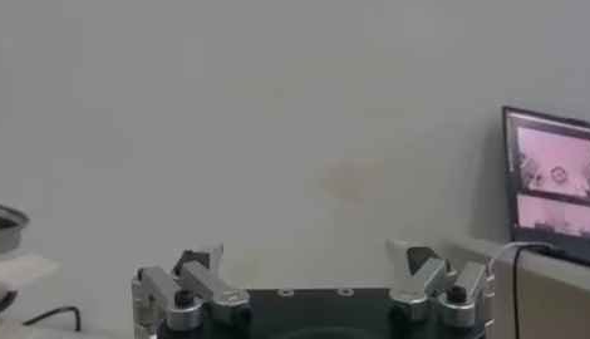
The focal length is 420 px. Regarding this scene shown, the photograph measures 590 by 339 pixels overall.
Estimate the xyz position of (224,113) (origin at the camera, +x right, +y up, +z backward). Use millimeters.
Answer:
(-125, 98, -724)

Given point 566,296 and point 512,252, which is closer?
point 566,296

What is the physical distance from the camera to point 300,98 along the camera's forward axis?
757 millimetres

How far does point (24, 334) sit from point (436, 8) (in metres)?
0.856

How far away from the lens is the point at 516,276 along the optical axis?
23.25 inches

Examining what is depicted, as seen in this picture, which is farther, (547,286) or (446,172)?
(446,172)

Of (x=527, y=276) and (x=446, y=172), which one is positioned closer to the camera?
(x=527, y=276)

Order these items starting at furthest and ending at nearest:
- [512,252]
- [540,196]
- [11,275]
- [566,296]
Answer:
[540,196], [512,252], [566,296], [11,275]

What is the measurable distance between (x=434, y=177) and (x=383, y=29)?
0.309 meters

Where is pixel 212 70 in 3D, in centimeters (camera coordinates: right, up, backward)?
(-14.5, 17.4, -72.1)

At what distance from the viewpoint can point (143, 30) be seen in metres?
0.698

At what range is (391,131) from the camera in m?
0.801

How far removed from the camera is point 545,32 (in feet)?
2.957

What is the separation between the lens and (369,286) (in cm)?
76.9

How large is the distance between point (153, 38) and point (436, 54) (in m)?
0.546

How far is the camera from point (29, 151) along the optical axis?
0.670 meters

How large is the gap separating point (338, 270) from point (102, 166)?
451 millimetres

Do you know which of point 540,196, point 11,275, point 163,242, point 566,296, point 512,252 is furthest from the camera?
point 540,196

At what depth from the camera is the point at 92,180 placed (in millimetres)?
686

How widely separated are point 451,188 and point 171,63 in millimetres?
586

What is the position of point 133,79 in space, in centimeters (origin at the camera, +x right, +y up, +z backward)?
(-27.6, 15.3, -69.6)

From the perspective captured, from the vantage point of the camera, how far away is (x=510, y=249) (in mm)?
633

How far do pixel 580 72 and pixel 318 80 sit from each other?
61.6 centimetres
